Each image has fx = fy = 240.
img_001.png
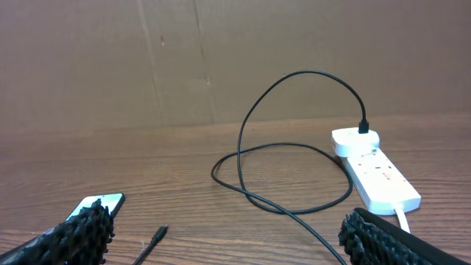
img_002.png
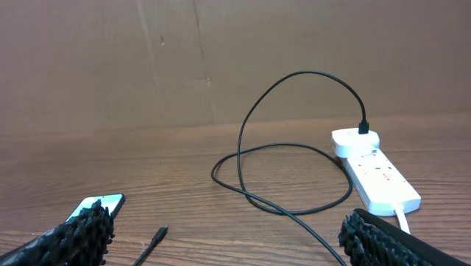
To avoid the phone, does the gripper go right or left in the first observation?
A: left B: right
B: right
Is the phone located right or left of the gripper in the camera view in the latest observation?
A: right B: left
B: left
